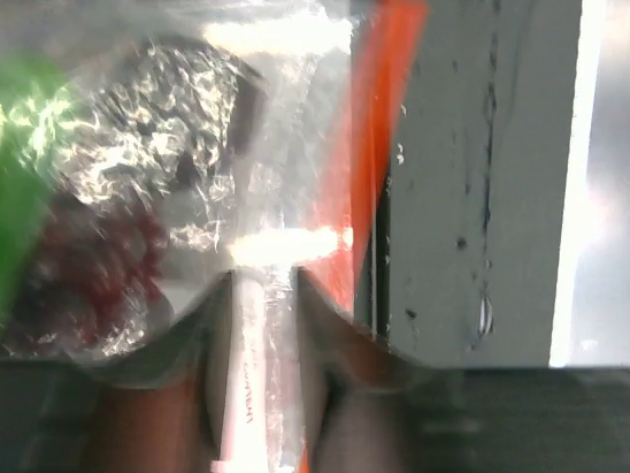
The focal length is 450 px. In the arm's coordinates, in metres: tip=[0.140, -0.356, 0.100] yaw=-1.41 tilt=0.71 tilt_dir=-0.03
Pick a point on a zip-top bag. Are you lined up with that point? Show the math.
Zip-top bag: pixel (279, 166)
Where the gripper would land if lowered vertically: (237, 228)
Error right in the picture ≈ 0.022 m
Error up in the picture ≈ 0.032 m
Picture right, in the arm's axes = (cos(yaw), sin(yaw)) = (cos(-1.41), sin(-1.41)) = (0.160, -0.987)
Picture up, in the arm's axes = (-sin(yaw), cos(yaw)) = (0.987, 0.160)
Move = error right × picture right + error up × picture up = 0.022 × (0.160, -0.987) + 0.032 × (0.987, 0.160) = (0.035, -0.017) m
New position = tip + move = (0.140, -0.356) + (0.035, -0.017) = (0.175, -0.373) m
Length of the move = √(0.035² + (-0.017)²) = 0.039 m
Lined up (within 0.02 m)? 0.039 ≥ 0.02, so no
